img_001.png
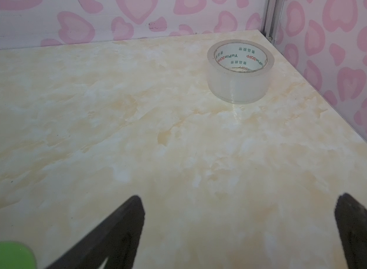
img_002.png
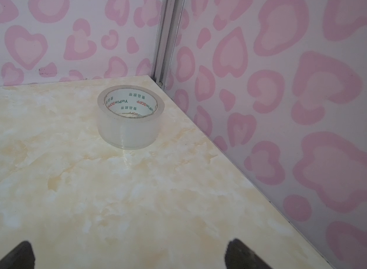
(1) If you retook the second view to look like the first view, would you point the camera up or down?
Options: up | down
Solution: down
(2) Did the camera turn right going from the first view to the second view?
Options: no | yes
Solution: yes
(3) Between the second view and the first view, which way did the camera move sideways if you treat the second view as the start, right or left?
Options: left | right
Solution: left
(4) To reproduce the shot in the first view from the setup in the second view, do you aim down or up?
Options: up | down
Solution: down
